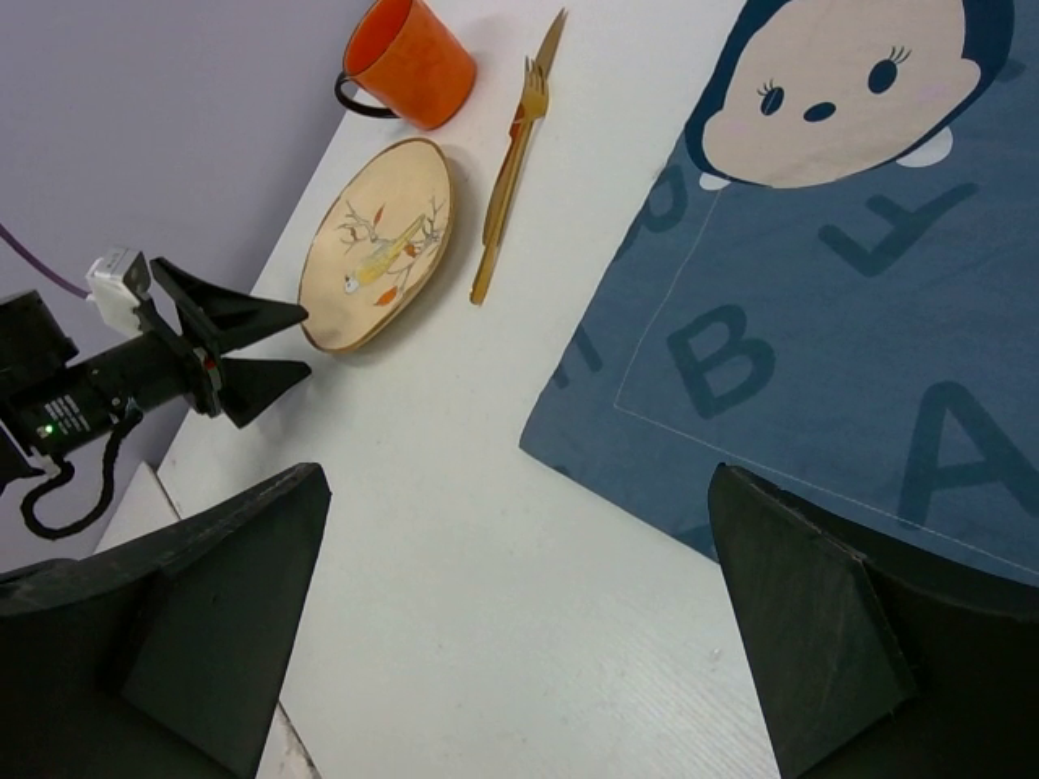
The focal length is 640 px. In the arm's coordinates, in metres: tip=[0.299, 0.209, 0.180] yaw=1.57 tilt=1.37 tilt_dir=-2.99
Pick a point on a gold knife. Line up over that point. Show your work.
Gold knife: at (521, 129)
Going straight down, the gripper lands at: (770, 581)
Error right in the picture ≈ -0.124 m
Error up in the picture ≈ 0.350 m
Picture right, in the arm's axes = (cos(yaw), sin(yaw)) = (cos(1.57), sin(1.57)) = (0.001, 1.000)
Picture up, in the arm's axes = (-sin(yaw), cos(yaw)) = (-1.000, 0.001)
Move = error right × picture right + error up × picture up = -0.124 × (0.001, 1.000) + 0.350 × (-1.000, 0.001) = (-0.350, -0.124) m
New position = tip + move = (0.299, 0.209) + (-0.350, -0.124) = (-0.051, 0.085) m
Length of the move = √((-0.350)² + (-0.124)²) = 0.371 m
Lined up to begin with (within 0.02 m)? 0.371 ≥ 0.02, so no
